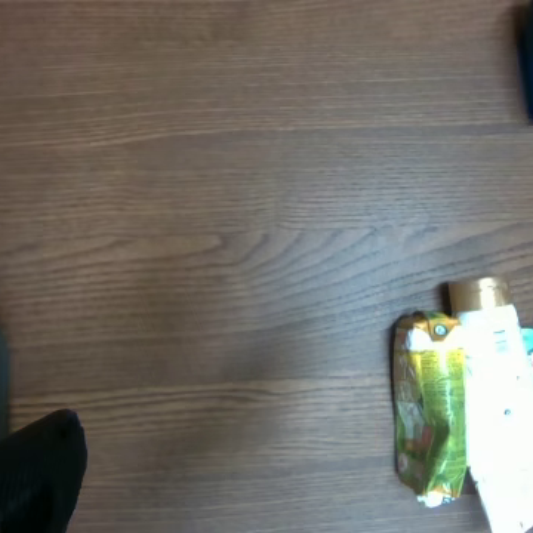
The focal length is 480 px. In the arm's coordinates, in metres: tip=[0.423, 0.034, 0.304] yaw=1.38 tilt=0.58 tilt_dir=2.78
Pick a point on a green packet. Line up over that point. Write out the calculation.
Green packet: pixel (427, 348)
Going straight down, the gripper lands at: (286, 349)
Offset right in the image ≈ 0.104 m
Offset up in the image ≈ 0.004 m
Image right, in the arm's axes = (cos(yaw), sin(yaw)) = (cos(1.38), sin(1.38)) = (0.190, 0.982)
Image up, in the arm's axes = (-sin(yaw), cos(yaw)) = (-0.982, 0.190)
Move = offset right × image right + offset up × image up = 0.104 × (0.190, 0.982) + 0.004 × (-0.982, 0.190) = (0.016, 0.103) m
Target = tip + move = (0.423, 0.034) + (0.016, 0.103) = (0.439, 0.137) m
Length of the move = √(0.016² + 0.103²) = 0.104 m
Lined up before the move (within 0.02 m)? 0.104 ≥ 0.02, so no
